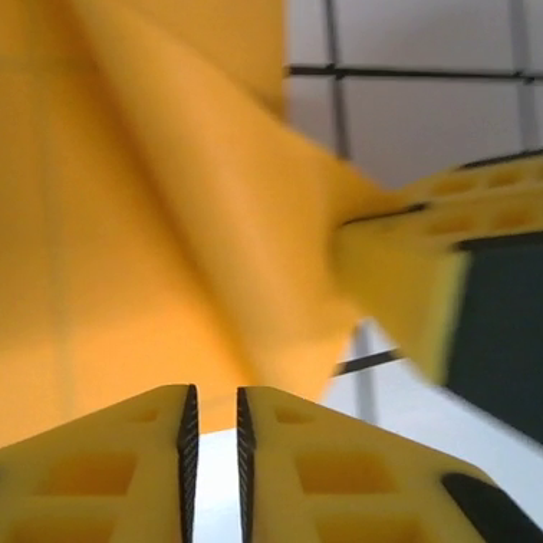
[request] Say whether the arm needs to shift left or right to align with the paper at 112,144.
[reply] left
[request] Point the gripper at the paper at 112,144: going by the camera picture, up or down?
[reply] up
[request] Along the tool's pointing axis, how far past the tip is the paper at 112,144 in inches? No need to be exact. Leave out the unit.
[reply] 3
